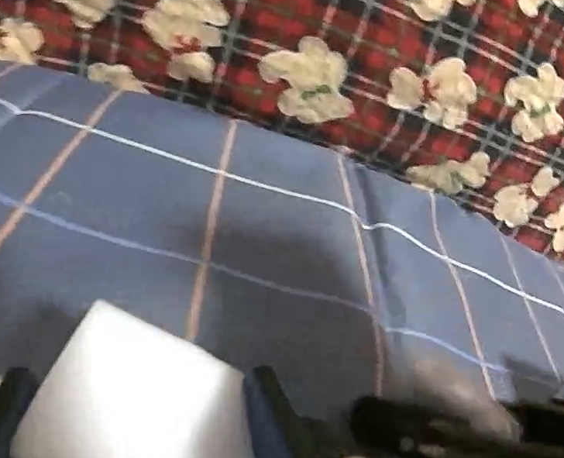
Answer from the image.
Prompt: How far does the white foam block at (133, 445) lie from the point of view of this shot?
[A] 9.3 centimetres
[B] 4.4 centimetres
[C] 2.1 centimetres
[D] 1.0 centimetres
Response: [A]

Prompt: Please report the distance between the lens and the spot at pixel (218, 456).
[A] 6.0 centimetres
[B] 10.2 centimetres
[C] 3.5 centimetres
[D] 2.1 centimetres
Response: [B]

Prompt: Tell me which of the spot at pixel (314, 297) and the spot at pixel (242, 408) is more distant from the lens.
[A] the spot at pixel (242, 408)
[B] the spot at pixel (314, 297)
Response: [B]

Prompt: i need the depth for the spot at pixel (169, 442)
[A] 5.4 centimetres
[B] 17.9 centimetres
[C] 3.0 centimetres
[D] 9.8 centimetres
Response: [D]

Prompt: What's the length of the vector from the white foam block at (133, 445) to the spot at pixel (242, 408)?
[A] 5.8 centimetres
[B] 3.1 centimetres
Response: [B]

